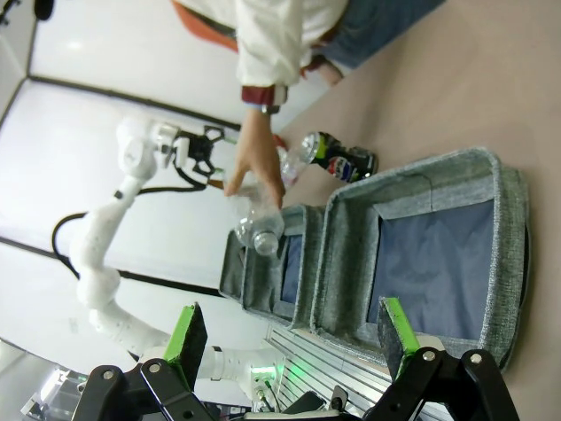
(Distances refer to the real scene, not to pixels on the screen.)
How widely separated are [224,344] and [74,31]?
1752 mm

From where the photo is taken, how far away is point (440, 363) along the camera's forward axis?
87mm

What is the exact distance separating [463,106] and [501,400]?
1.349 feet

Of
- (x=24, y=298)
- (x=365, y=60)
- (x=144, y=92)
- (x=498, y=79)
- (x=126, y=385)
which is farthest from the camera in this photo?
(x=144, y=92)

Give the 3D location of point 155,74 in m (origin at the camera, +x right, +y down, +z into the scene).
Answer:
(-0.676, -0.740, 1.548)

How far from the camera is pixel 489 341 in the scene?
20.7 centimetres

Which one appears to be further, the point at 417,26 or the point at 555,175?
the point at 417,26

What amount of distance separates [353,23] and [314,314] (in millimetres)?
599

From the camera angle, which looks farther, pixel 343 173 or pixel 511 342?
pixel 343 173

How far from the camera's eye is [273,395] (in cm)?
91.6

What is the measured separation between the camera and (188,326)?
116 millimetres

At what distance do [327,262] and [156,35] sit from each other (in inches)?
54.63

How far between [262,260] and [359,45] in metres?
0.57

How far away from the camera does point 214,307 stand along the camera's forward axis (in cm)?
150.9

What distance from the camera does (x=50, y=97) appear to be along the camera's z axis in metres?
1.44

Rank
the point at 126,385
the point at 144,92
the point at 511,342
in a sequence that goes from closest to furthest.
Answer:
the point at 126,385 → the point at 511,342 → the point at 144,92

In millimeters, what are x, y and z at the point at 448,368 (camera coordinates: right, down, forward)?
(56, 52, 88)

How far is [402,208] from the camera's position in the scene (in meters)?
0.44

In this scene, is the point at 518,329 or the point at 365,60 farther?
the point at 365,60

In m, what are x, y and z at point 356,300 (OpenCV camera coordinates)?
(0.116, 0.137, 0.467)

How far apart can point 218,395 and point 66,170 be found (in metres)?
1.37

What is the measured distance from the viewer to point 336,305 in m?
0.46

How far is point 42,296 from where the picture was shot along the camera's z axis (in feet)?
4.21
